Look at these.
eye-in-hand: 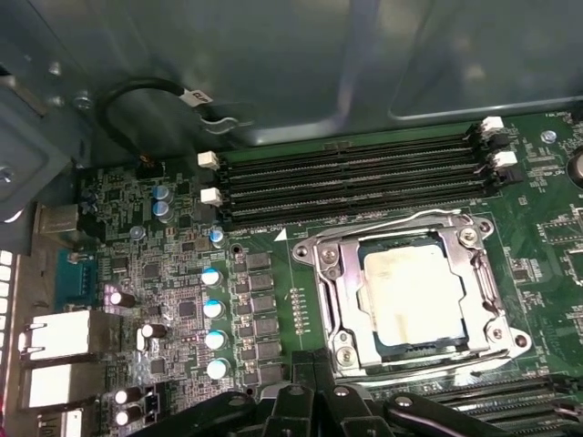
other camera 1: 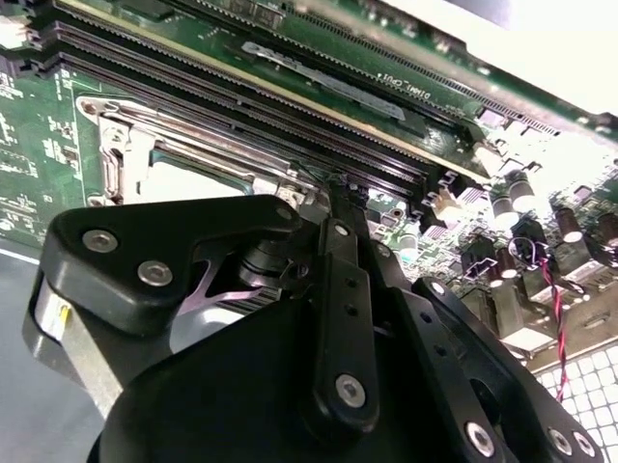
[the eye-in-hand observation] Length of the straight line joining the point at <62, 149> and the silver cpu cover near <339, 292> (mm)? About 131 mm
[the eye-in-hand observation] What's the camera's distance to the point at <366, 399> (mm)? About 110 mm
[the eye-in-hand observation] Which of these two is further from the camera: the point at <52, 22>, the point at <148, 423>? The point at <148, 423>
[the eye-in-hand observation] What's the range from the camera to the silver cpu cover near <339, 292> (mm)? About 169 mm
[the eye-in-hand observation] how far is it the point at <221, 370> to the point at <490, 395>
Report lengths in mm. About 118 mm
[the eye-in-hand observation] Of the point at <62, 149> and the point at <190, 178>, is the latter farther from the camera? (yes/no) Yes
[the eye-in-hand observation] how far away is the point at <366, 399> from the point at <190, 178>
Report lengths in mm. About 138 mm
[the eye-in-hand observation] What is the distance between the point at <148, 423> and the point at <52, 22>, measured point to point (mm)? About 153 mm
